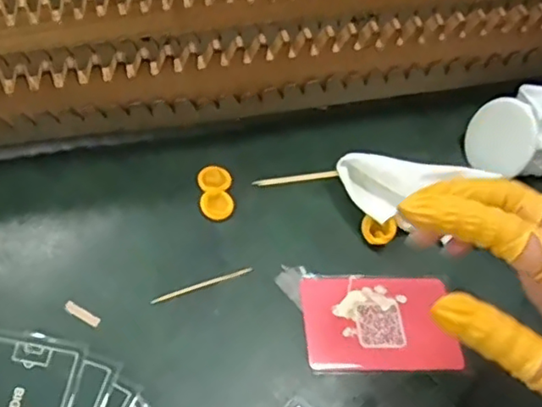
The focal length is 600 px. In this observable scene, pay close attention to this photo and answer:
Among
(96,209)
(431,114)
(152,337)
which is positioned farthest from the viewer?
(431,114)

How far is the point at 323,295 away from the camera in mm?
359

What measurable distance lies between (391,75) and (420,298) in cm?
14.6

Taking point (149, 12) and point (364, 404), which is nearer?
point (364, 404)

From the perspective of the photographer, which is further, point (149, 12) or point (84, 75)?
point (149, 12)

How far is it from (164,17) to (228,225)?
0.14 meters

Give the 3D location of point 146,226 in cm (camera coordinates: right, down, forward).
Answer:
(-7.8, 1.4, 36.5)

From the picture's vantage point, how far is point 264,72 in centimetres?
36.9

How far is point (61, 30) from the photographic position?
36.2 centimetres

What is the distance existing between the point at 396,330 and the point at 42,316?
0.655ft

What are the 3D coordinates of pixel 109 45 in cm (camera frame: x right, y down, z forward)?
(-10.8, -10.6, 38.5)

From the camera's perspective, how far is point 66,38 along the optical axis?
36.8cm

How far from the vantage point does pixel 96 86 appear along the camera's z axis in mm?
337

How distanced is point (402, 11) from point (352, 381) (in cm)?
25.5

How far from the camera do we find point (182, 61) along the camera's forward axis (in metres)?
0.35

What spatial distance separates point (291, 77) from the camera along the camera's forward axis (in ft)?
1.25

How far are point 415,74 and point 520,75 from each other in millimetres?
80

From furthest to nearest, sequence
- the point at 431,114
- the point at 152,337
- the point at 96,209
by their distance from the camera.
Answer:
1. the point at 431,114
2. the point at 96,209
3. the point at 152,337

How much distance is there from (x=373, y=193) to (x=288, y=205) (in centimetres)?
5.5

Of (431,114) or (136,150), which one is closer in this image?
(136,150)

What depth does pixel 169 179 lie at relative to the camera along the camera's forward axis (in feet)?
1.26

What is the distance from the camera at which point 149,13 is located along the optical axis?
372 millimetres

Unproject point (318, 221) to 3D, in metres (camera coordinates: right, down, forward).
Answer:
(0.029, 0.011, 0.387)
